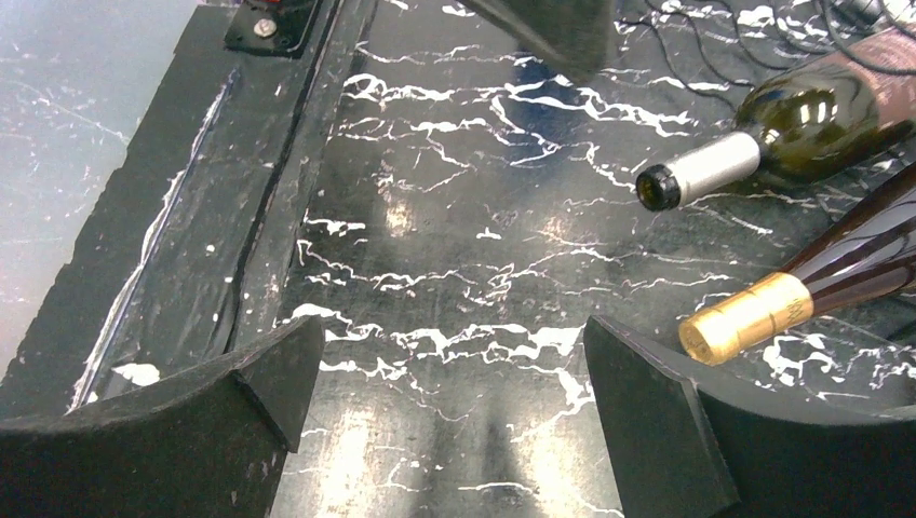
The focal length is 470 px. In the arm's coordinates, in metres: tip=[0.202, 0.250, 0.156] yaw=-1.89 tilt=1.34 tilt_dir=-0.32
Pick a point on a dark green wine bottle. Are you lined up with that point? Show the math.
Dark green wine bottle: pixel (825, 116)
Going straight down, the gripper lands at: (452, 403)
Offset right in the image ≈ 0.222 m
Offset up in the image ≈ 0.149 m
Image right, in the arm's axes = (cos(yaw), sin(yaw)) = (cos(-1.89), sin(-1.89)) = (-0.314, -0.949)
Image up, in the arm's axes = (-sin(yaw), cos(yaw)) = (0.949, -0.314)
Move = offset right × image right + offset up × image up = 0.222 × (-0.314, -0.949) + 0.149 × (0.949, -0.314) = (0.072, -0.257) m
Goal = tip + move = (0.202, 0.250) + (0.072, -0.257) = (0.274, -0.007) m
Length of the move = √(0.072² + (-0.257)²) = 0.267 m
Lined up (within 0.02 m)? 0.267 ≥ 0.02, so no
